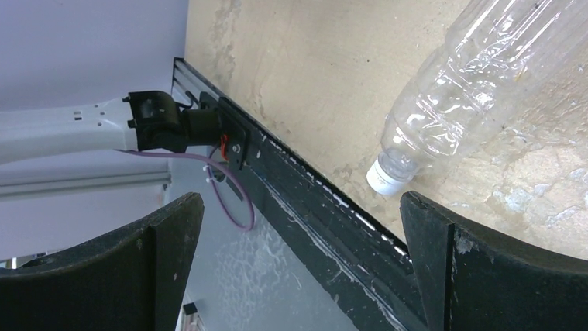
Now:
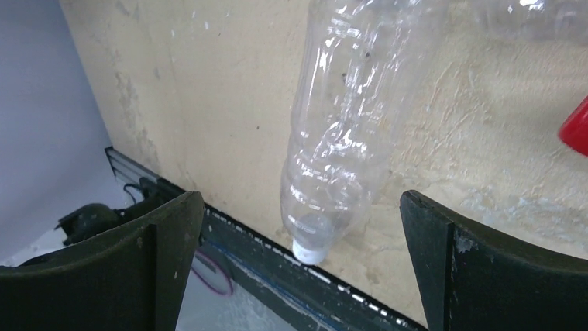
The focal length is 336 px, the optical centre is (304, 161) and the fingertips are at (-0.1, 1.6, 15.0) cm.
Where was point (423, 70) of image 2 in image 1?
out of view
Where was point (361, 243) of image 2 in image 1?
[431, 195]
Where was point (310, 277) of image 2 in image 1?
[353, 221]
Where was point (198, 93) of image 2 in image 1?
[314, 16]
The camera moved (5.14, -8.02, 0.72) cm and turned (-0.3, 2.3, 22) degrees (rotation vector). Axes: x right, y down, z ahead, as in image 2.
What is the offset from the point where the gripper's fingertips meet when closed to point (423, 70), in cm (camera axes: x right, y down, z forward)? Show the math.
Match in image 1: out of view, so can't triangulate
Depth by eye ≈ 18.5 cm
Right of the camera = (x − centre x) × depth ÷ focal length = (423 − 304) × 18.5 ÷ 336 = 6.6 cm
Down from the camera = (y − centre y) × depth ÷ focal length = (70 − 161) × 18.5 ÷ 336 = -5.0 cm
From the fingertips = (right, down, depth) − fingertips = (6.6, -5.0, 18.5) − (-0.1, 1.6, 15.0) = (6.7, -6.6, 3.5) cm
If I closed now, would that point be between the fingertips? no
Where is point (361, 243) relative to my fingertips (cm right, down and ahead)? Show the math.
Match in image 1: (431, 195)
Lens distortion: small
With the camera's turn undone = (431, 195) rotated by (0.3, -2.3, -22) degrees = (419, 146)
Shift in y = 146 − 243 = -97 px
Pixels from centre = 146 − 161 = -15 px
Depth = (focal length × move down − pixels from centre × move ahead) ÷ shift = (336 × (-8.02) − (-15) × 0.72) ÷ (-97) = (-2694.72 − (-10.8)) ÷ (-97) = -2683.92 ÷ (-97) = 27.7 cm
Right of the camera = (x − centre x) × depth ÷ focal length = (361 − 304) × 27.7 ÷ 336 = 4.7 cm
Down from the camera = (y − centre y) × depth ÷ focal length = (243 − 161) × 27.7 ÷ 336 = 6.8 cm
From the fingertips = (right, down, depth) − fingertips = (4.7, 6.8, 27.7) − (-0.1, 1.6, 15.0) = (4.8, 5.2, 12.7) cm
If I closed now, would that point be between the fingertips? no
